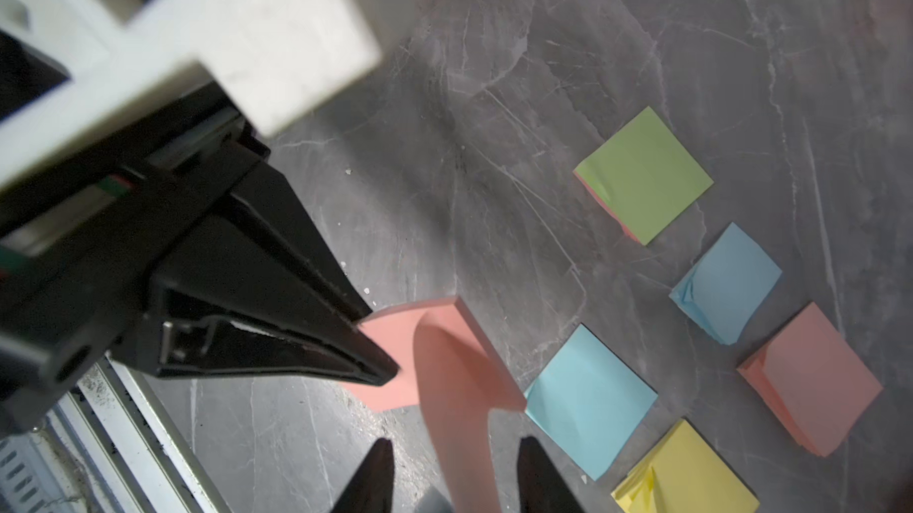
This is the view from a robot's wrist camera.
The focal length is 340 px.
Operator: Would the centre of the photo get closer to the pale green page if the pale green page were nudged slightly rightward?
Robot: no
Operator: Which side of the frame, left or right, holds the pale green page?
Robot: right
